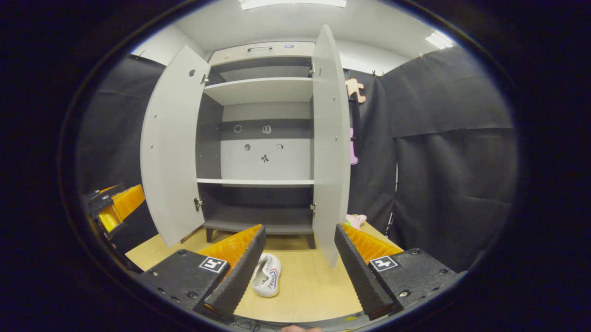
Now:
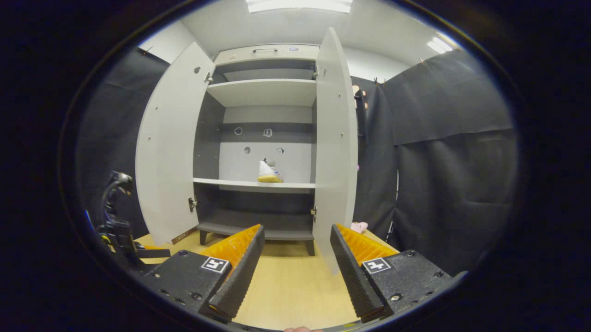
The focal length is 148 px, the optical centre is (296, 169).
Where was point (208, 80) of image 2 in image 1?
[204, 81]
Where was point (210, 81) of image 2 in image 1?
[206, 82]
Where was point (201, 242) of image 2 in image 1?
[208, 239]
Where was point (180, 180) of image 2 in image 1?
[184, 181]
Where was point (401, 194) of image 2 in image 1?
[400, 186]
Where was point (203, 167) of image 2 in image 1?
[205, 166]
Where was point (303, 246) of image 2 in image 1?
[304, 239]
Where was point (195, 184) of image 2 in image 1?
[199, 184]
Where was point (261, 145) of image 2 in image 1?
[261, 141]
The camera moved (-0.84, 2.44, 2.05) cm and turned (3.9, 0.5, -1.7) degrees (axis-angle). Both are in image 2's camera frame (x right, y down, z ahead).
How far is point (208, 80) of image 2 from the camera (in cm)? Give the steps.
Same point in image 1: (204, 81)
Lens distortion: too large to triangulate
Estimated depth: about 43.5 cm
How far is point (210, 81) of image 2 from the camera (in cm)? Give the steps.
Same point in image 1: (206, 82)
Lens distortion: too large to triangulate
Estimated depth: about 45.5 cm
